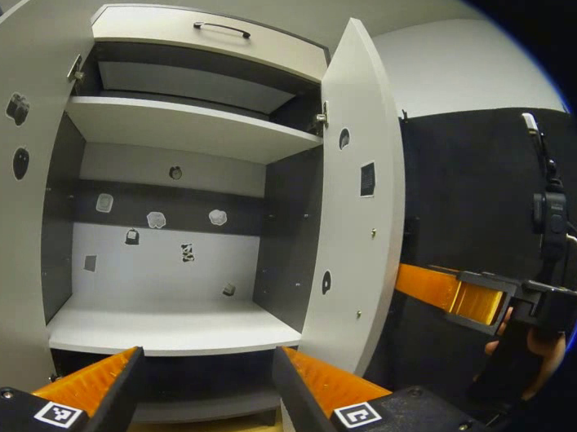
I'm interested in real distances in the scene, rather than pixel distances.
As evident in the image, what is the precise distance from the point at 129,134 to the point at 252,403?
705 mm

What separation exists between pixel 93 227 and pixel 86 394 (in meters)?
0.565

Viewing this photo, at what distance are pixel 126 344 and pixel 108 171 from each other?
1.470 ft

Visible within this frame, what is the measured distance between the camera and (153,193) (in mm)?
550

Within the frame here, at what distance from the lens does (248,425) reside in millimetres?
435

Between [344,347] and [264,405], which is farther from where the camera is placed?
[264,405]

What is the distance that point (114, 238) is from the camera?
50.1 cm

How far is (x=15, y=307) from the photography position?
0.138 m

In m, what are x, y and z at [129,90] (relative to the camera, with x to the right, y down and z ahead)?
(-0.373, -0.389, 0.510)

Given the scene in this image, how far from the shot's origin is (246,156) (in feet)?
2.070

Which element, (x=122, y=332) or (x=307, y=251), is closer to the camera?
(x=122, y=332)

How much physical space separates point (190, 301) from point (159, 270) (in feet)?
0.392

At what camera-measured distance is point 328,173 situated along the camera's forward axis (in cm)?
47.2

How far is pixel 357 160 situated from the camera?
395 millimetres

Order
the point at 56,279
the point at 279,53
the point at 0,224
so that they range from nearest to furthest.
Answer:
the point at 0,224, the point at 56,279, the point at 279,53

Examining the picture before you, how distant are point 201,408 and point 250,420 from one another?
19.4 centimetres

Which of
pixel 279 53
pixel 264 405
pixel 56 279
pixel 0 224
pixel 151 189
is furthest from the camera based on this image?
pixel 151 189

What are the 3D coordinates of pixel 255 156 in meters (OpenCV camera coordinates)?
(-0.077, -0.169, 0.631)

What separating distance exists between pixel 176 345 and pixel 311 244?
31.1 cm

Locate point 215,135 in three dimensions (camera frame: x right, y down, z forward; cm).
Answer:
(-13.8, -18.9, 49.7)

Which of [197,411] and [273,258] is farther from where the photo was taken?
[273,258]

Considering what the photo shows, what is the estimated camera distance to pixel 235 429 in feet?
1.351

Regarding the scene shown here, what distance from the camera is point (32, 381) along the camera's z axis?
0.127 metres
